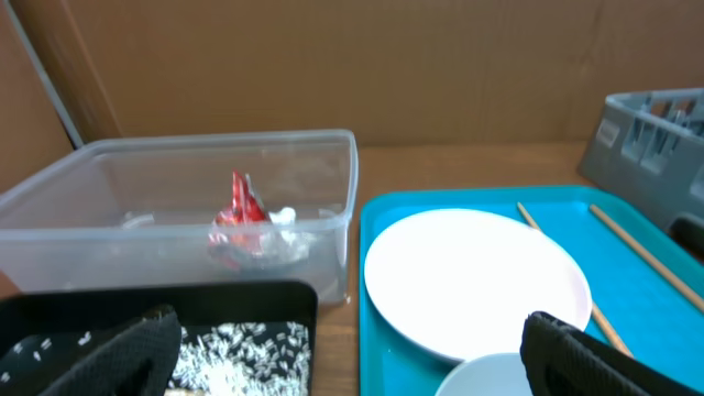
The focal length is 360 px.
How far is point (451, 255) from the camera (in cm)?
35.8
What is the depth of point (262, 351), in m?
0.278
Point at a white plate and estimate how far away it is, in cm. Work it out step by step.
Pixel: (465, 270)
Opposite edges: (371, 297), (576, 265)
Apparent size = √((576 - 371)² + (297 - 265)²) = 207 px
Real size ≈ 18.2 cm
Depth = focal length × real size / apparent size = 360 × 18.2 / 207 = 31.7 cm
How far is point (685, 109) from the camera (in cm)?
47.3
